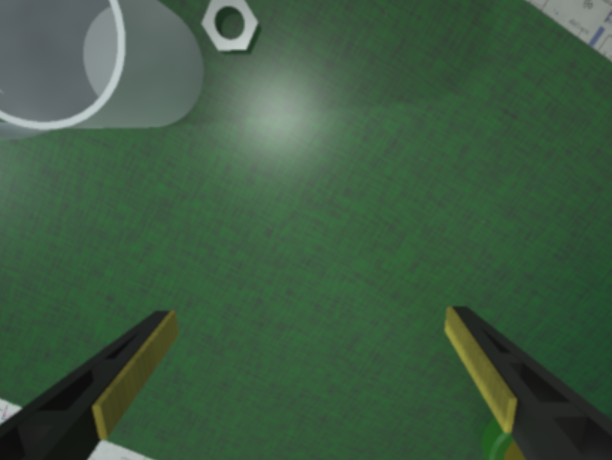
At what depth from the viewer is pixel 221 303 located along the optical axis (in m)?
0.310

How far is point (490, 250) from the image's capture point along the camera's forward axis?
0.927 ft

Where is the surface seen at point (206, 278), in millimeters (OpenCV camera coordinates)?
(-84, 41, 303)

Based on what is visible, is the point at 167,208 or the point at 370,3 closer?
the point at 370,3

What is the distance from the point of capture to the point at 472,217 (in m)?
0.275

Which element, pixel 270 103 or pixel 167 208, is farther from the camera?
pixel 167 208

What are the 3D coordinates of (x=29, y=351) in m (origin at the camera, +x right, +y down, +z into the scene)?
(-0.249, 0.109, 0.334)

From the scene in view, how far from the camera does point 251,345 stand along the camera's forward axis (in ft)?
1.053

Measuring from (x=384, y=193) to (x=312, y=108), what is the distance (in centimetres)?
8.6

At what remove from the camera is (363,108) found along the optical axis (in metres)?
0.255

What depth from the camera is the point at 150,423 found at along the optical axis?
0.352 meters

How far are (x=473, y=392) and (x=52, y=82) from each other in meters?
0.414

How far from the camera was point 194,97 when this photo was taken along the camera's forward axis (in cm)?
25.4

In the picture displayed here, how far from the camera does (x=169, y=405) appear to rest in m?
0.345

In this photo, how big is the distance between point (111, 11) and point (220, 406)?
33.9cm

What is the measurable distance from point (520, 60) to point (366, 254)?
186 millimetres

